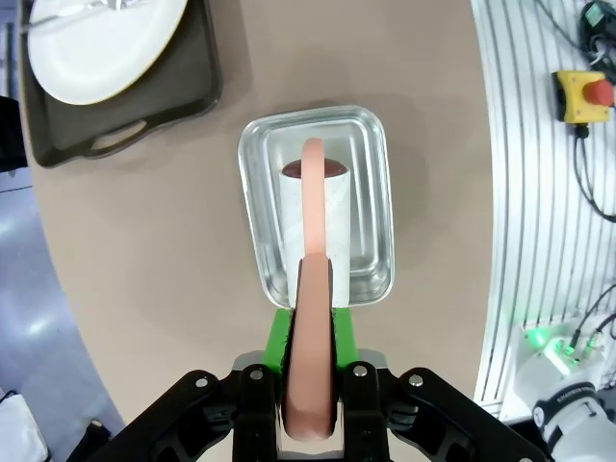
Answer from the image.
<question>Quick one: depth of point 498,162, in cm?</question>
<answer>The camera is separated from point 498,162 by 46.3 cm.</answer>
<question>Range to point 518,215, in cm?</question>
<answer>Judging by eye, point 518,215 is 48.2 cm from the camera.</answer>
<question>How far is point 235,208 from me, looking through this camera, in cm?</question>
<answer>The camera depth at point 235,208 is 37.5 cm.</answer>
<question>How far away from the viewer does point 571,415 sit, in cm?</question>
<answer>Along the camera's viewing axis, point 571,415 is 38.7 cm out.</answer>
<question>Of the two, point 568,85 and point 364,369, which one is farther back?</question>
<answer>Of the pair point 568,85 and point 364,369, the one farther out is point 568,85.</answer>
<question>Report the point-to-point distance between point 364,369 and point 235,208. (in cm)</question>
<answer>Point 364,369 and point 235,208 sit about 29.8 cm from each other.</answer>
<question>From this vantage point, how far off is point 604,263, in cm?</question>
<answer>Measured from the camera, point 604,263 is 48.3 cm away.</answer>
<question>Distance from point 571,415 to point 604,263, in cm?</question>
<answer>The vector from point 604,263 to point 571,415 has a length of 28.8 cm.</answer>
